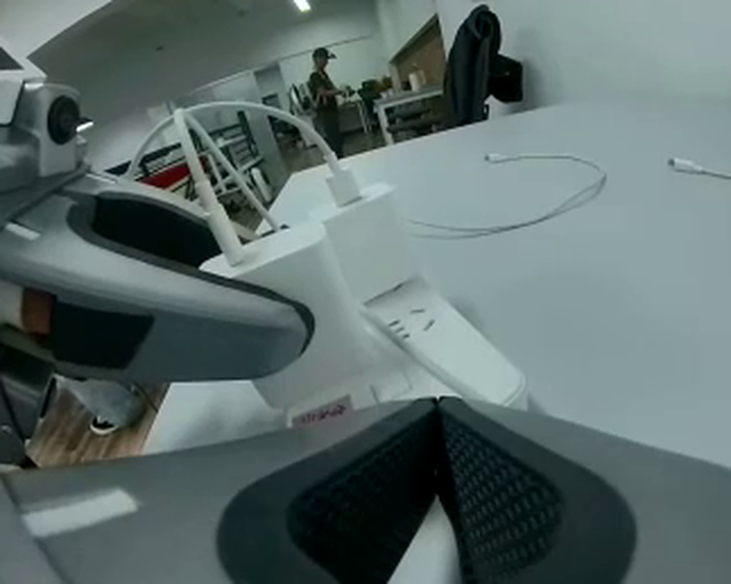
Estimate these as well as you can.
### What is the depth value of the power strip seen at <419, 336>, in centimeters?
I'd estimate 16.3 cm.

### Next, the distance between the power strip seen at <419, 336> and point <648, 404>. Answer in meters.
Looks like 0.108 m.

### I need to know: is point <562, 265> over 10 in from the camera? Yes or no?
no

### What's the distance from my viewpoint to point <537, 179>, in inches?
Around 13.4 in.

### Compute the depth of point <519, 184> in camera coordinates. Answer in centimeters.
34.2 cm or so.

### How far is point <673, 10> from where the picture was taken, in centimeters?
48.8 cm, roughly.

